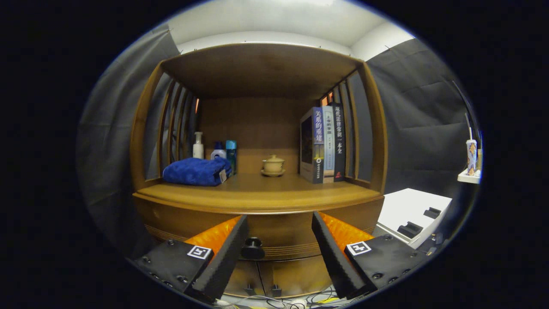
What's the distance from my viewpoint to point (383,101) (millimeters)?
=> The camera is 879 millimeters from point (383,101).
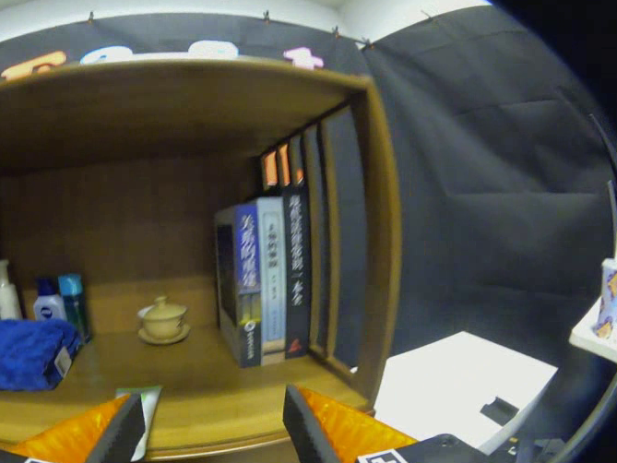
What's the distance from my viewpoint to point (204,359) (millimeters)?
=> The camera is 423 millimeters from point (204,359).
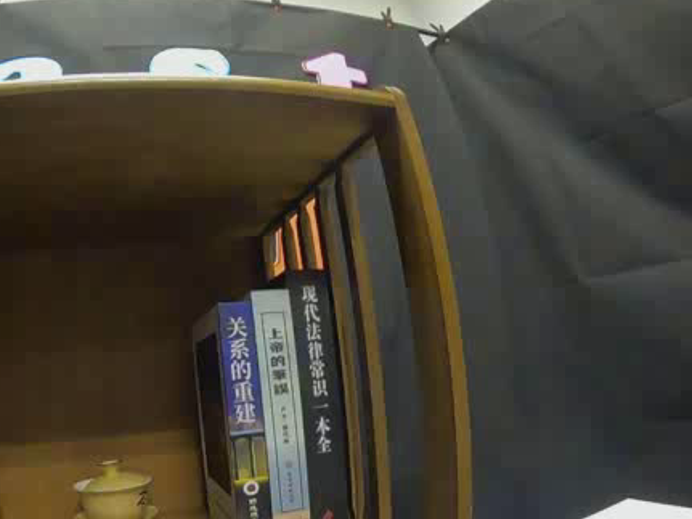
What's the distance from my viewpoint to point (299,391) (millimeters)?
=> The camera is 462 millimeters from point (299,391).
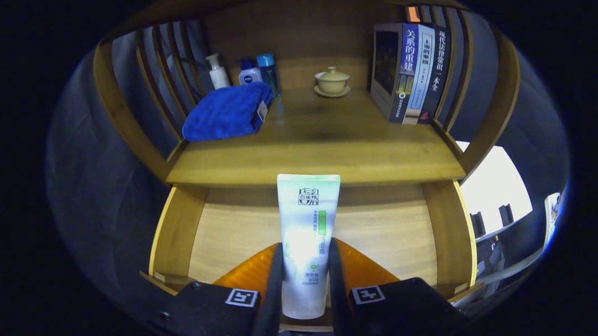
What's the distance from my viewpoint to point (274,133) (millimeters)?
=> The camera is 366 millimeters from point (274,133).
